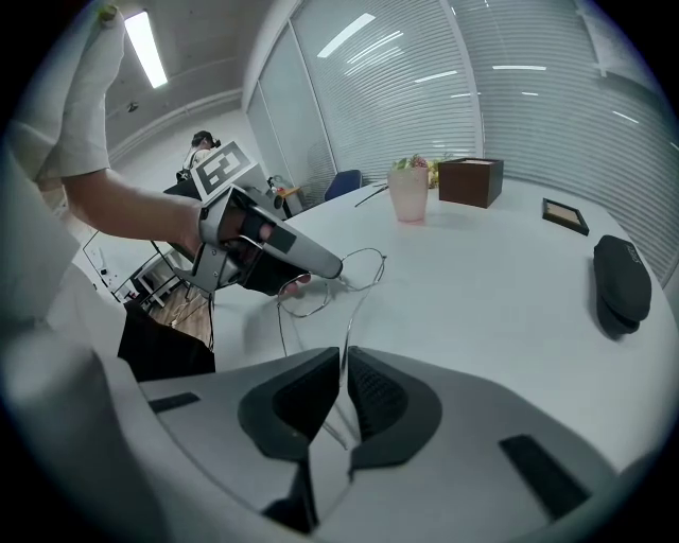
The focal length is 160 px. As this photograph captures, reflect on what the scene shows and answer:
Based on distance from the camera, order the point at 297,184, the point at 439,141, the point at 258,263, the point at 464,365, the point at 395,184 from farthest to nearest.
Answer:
the point at 297,184, the point at 439,141, the point at 395,184, the point at 258,263, the point at 464,365

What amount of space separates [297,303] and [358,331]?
92mm

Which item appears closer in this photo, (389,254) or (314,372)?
(314,372)

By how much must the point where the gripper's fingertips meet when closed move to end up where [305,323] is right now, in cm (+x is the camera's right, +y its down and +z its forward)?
(-3.6, 0.9, 6.7)

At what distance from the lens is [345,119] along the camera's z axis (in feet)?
2.960

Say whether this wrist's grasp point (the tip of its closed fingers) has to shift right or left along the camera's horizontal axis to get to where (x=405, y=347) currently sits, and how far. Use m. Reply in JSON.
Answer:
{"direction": "right", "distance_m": 0.060}

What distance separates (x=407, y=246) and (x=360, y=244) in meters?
0.084

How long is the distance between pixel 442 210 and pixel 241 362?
444mm

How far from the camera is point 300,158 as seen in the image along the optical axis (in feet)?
5.393

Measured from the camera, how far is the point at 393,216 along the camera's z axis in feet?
1.144

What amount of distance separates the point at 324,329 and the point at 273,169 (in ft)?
10.731

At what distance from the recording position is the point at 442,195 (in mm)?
355

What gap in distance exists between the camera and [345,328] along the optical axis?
0.513 feet

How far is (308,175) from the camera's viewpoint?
173.4cm

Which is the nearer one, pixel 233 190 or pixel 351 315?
pixel 233 190

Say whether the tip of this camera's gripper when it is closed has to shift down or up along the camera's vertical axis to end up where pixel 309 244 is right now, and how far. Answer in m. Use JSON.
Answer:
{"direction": "up", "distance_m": 0.074}

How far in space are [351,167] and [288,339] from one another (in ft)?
4.357

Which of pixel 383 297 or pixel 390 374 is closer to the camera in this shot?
pixel 390 374

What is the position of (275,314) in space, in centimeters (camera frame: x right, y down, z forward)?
(-8.9, 5.9, 19.7)

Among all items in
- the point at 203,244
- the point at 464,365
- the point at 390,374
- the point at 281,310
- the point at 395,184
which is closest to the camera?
the point at 390,374

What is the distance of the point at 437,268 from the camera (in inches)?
7.31

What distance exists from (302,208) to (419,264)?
2.542 metres

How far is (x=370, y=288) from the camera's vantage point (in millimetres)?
191

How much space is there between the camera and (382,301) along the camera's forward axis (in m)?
0.171

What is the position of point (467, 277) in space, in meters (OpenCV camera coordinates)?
(0.144, 0.009, 0.161)

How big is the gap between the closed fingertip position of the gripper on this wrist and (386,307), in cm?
7.9

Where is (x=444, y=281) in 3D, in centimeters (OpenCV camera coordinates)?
(11.6, 1.4, 16.7)
